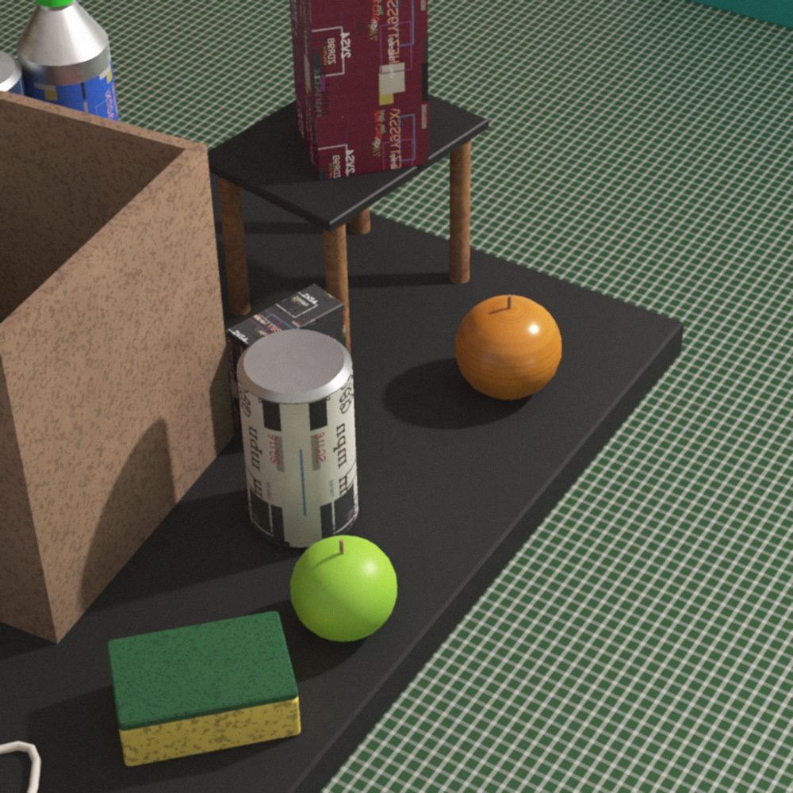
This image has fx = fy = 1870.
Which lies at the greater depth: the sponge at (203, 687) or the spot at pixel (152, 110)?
spot at pixel (152, 110)
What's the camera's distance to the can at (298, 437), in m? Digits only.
1.06
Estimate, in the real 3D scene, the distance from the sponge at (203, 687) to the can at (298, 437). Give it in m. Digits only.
0.16
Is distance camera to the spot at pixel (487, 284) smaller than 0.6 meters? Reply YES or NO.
NO
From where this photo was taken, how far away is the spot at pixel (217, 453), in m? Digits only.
1.19
